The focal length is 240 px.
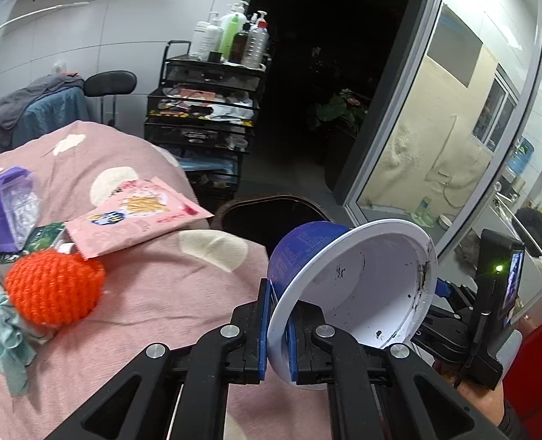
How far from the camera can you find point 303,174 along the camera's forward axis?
6.723ft

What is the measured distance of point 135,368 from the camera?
53 mm

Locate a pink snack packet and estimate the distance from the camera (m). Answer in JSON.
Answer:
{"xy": [141, 216], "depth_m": 0.198}

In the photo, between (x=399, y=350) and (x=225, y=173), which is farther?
(x=225, y=173)

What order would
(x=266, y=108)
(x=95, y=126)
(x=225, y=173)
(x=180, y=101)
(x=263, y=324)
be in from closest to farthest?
(x=263, y=324), (x=95, y=126), (x=180, y=101), (x=225, y=173), (x=266, y=108)

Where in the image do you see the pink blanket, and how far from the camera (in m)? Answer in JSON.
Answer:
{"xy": [152, 298], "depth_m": 0.159}

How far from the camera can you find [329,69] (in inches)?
107.17

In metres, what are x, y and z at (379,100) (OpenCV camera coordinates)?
(0.693, -0.781, 1.307)

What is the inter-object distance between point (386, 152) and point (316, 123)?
0.733 m

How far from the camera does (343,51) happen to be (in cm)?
243.0

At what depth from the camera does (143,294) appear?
0.159 metres

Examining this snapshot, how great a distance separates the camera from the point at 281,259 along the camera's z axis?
0.373 ft

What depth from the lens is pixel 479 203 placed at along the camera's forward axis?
2.350 feet

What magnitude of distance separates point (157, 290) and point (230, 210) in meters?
0.220

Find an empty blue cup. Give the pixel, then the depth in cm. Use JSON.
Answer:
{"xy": [352, 286], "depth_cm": 13.9}

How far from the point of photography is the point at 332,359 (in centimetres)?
6.2

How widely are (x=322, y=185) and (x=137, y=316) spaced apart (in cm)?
193.5

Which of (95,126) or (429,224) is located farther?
(429,224)

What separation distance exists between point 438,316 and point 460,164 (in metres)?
2.199

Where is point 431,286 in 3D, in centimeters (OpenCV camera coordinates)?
(8.4, 3.5, 10.3)
